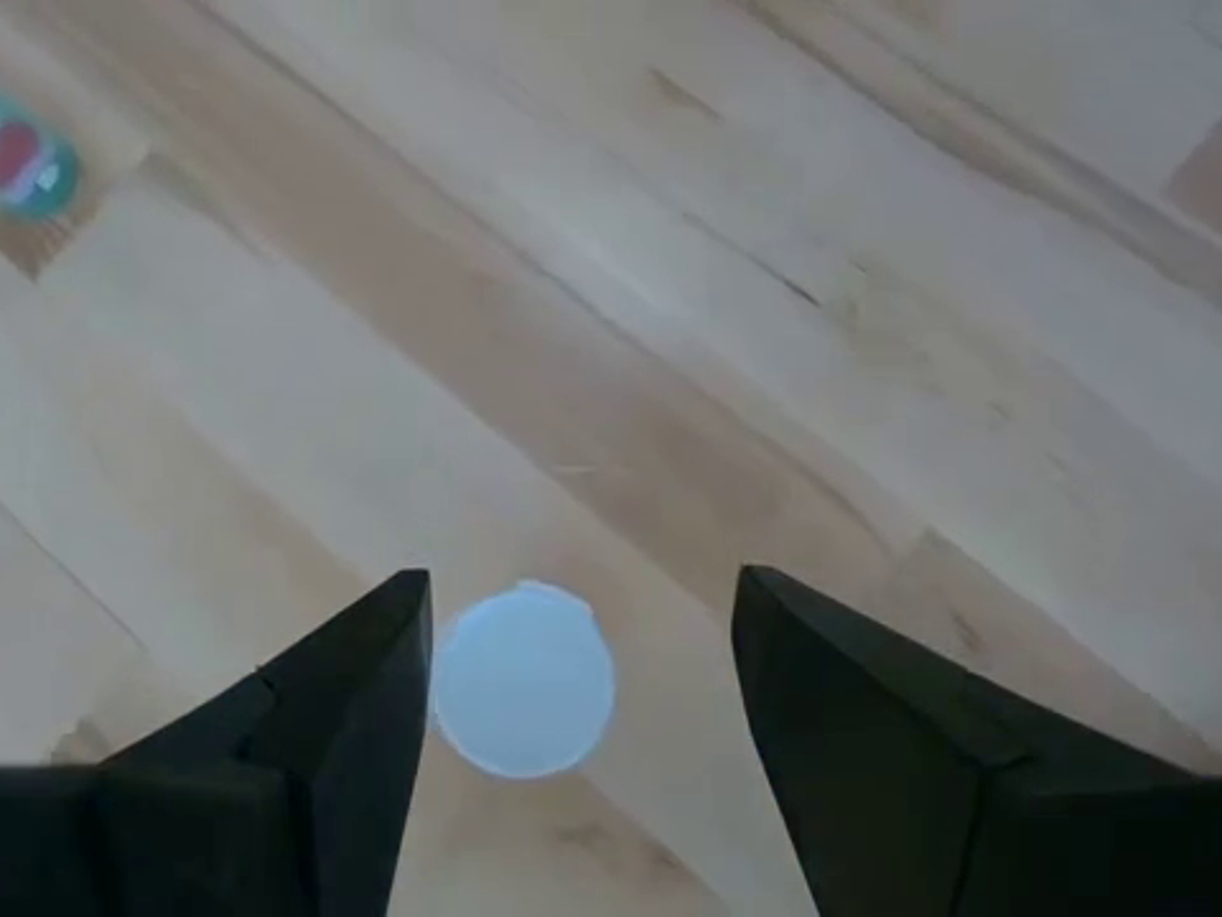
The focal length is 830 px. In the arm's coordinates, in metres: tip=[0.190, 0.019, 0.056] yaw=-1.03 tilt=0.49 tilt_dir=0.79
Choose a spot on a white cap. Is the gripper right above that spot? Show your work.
White cap: pixel (525, 678)
Spot straight below the gripper: (599, 584)
Offset right in the image ~ -0.009 m
Offset up in the image ~ -0.012 m
Image right, in the arm's axes = (cos(yaw), sin(yaw)) = (cos(-1.03), sin(-1.03)) = (0.515, -0.857)
Image up, in the arm's axes = (-sin(yaw), cos(yaw)) = (0.857, 0.515)
Move = offset right * image right + offset up * image up = -0.009 * (0.515, -0.857) + (-0.012) * (0.857, 0.515) = (-0.015, 0.002) m
New position = tip + move = (0.190, 0.019) + (-0.015, 0.002) = (0.175, 0.021) m
Distance to move = sqrt((-0.015)**2 + 0.002**2) = 0.015 m
Lined up (within 0.02 m)? 0.015 < 0.02, so yes
